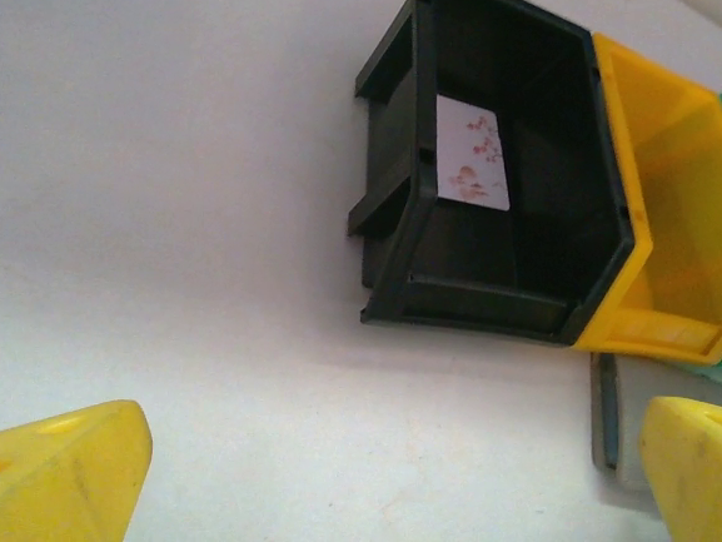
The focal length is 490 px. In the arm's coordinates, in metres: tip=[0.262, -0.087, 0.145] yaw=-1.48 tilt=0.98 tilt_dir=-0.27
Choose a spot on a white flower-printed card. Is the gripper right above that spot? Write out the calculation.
White flower-printed card: at (469, 167)
Spot straight below the gripper: (243, 450)
Offset right in the picture: about 0.115 m
Offset up in the picture: about 0.160 m
Picture right, in the arm's axes = (cos(yaw), sin(yaw)) = (cos(-1.48), sin(-1.48)) = (0.091, -0.996)
Picture up, in the arm's axes = (-sin(yaw), cos(yaw)) = (0.996, 0.091)
Move = offset right * picture right + offset up * picture up = 0.115 * (0.091, -0.996) + 0.160 * (0.996, 0.091) = (0.170, -0.100) m
New position = tip + move = (0.262, -0.087) + (0.170, -0.100) = (0.432, -0.187) m
Length of the move = sqrt(0.170^2 + (-0.100)^2) = 0.197 m
Lined up (within 0.02 m)? 0.197 >= 0.02, so no
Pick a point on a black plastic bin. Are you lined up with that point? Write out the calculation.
Black plastic bin: at (397, 192)
Spot straight below the gripper: (243, 450)
Offset right in the picture: about 0.040 m
Offset up in the picture: about 0.100 m
Picture right, in the arm's axes = (cos(yaw), sin(yaw)) = (cos(-1.48), sin(-1.48)) = (0.091, -0.996)
Picture up, in the arm's axes = (-sin(yaw), cos(yaw)) = (0.996, 0.091)
Move = offset right * picture right + offset up * picture up = 0.040 * (0.091, -0.996) + 0.100 * (0.996, 0.091) = (0.103, -0.031) m
New position = tip + move = (0.262, -0.087) + (0.103, -0.031) = (0.365, -0.118) m
Length of the move = sqrt(0.103^2 + (-0.031)^2) = 0.108 m
Lined up (within 0.02 m)? 0.108 >= 0.02, so no
